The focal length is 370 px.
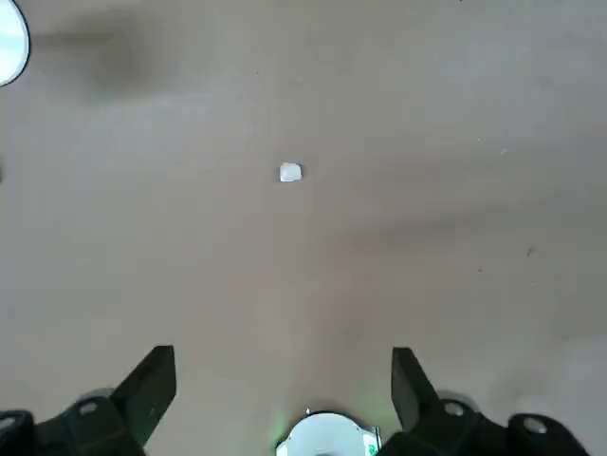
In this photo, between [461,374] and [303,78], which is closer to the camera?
[303,78]

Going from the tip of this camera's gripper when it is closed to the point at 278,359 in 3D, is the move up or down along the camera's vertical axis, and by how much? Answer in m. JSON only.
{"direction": "down", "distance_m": 0.172}

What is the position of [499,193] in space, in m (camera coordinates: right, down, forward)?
(0.305, -0.063, 0.575)

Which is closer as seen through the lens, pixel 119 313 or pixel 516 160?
pixel 516 160

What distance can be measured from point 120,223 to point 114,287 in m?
0.11

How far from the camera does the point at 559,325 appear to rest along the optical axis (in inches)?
25.04

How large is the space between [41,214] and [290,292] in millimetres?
416

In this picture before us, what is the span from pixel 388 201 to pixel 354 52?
223mm

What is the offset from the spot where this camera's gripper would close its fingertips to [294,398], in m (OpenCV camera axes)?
(-0.011, 0.251, 0.514)

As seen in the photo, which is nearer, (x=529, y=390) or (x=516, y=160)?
(x=516, y=160)

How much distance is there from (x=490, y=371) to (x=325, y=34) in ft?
2.06

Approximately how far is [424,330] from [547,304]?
0.704ft

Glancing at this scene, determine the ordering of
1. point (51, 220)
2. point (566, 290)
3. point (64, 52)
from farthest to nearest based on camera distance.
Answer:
point (566, 290)
point (51, 220)
point (64, 52)

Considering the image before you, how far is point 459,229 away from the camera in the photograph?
0.59 meters

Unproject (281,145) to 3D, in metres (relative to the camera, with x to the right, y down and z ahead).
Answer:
(-0.036, -0.131, 0.552)

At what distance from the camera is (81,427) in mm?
89

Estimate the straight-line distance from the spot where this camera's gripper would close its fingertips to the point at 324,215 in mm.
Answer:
433

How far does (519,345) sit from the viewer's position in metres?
0.65

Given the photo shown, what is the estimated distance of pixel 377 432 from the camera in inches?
27.22

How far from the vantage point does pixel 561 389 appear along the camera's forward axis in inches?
26.40

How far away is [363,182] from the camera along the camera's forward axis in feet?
1.86

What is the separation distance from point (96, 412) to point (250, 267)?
510 mm

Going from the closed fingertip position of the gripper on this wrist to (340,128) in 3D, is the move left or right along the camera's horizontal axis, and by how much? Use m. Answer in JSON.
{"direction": "right", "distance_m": 0.061}

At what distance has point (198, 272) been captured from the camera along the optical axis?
605mm

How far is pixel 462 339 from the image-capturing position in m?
0.64

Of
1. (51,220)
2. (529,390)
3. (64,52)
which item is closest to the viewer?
(64,52)

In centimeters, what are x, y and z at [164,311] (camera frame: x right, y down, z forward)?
(-23.9, 13.2, 62.3)
